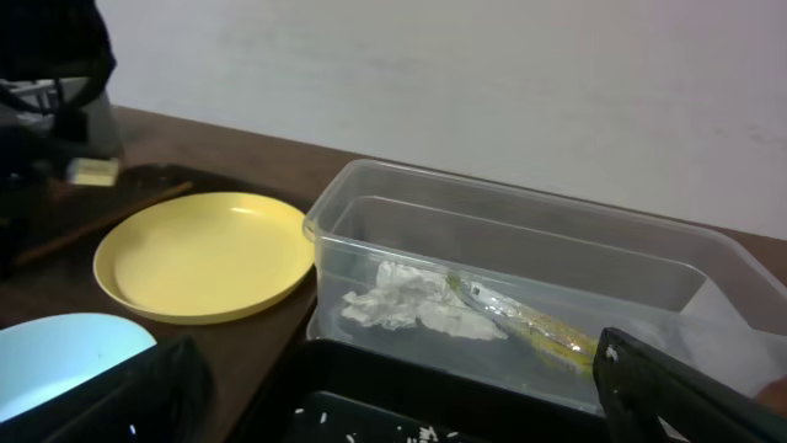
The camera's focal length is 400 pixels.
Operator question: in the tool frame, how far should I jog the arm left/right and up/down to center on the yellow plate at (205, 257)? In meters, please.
0.171 m left; 0.113 m down.

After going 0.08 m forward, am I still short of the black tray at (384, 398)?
Yes.

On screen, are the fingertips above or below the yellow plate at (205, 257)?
Below.

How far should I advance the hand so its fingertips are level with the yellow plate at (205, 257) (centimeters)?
24.5 cm.

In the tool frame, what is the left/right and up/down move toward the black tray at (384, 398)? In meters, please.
0.004 m left; 0.141 m down.

